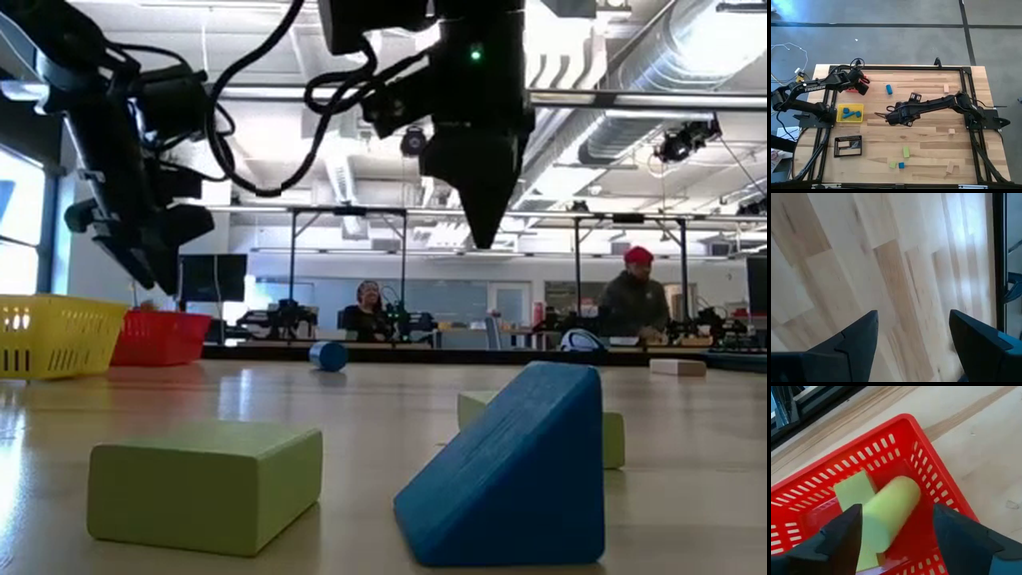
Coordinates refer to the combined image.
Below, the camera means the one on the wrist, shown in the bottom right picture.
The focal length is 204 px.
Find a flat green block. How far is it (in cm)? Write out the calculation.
Location: (852, 489)
Endpoints: (838, 498), (871, 483)
Span in the image = √((871 − 838)² + (498 − 483)²) = 36 px
Real span ≈ 3.1 cm
Depth = focal length × real span / span in the image = 204 × 3.1 / 36 = 17.6 cm
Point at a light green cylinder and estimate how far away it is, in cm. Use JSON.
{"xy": [889, 511], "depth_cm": 14.7}
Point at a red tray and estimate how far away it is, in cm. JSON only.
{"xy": [792, 499], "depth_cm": 18.0}
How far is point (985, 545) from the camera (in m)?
0.063
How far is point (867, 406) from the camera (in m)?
0.220
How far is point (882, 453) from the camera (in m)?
0.177
